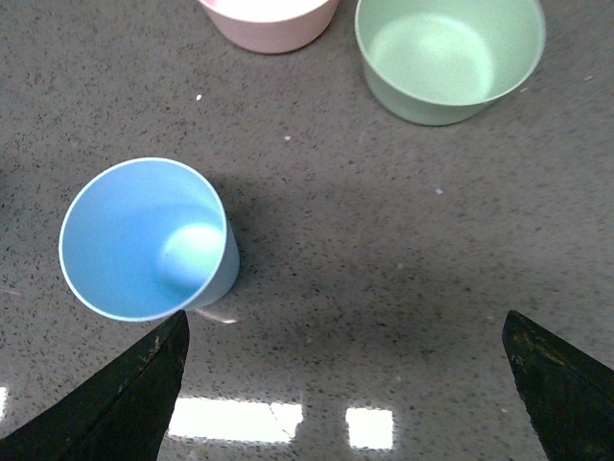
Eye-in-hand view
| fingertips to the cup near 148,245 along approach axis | 124 millimeters. |
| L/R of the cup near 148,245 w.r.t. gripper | Left. |
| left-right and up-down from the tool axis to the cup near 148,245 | Left by 106 millimeters, down by 53 millimeters. |
